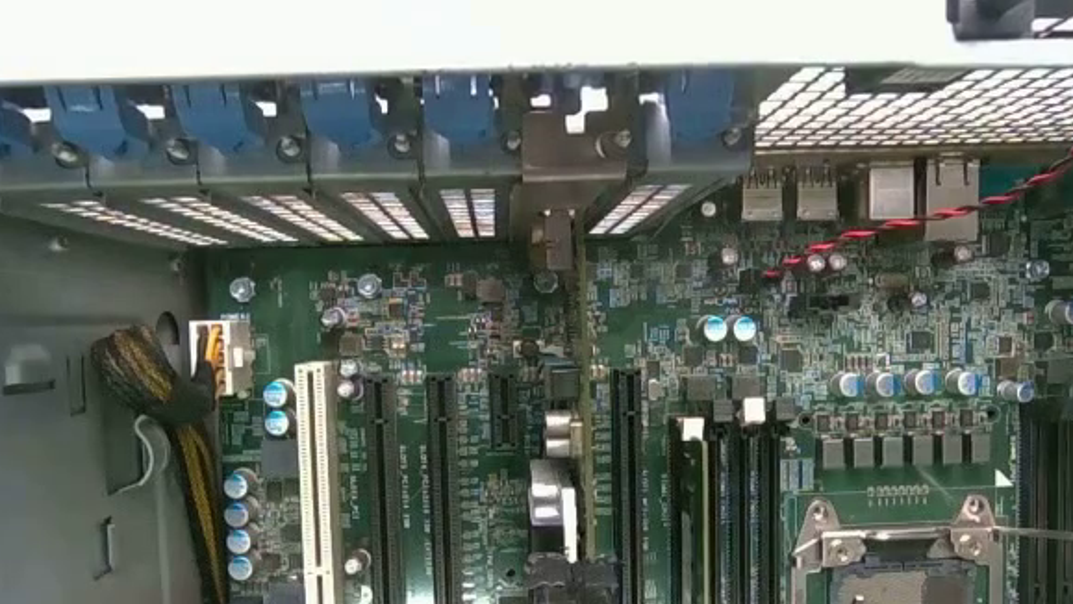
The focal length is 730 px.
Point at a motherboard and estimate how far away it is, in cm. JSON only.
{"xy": [771, 427], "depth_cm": 23.8}
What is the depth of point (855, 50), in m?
0.095
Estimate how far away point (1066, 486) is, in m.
0.252
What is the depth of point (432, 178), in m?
0.136
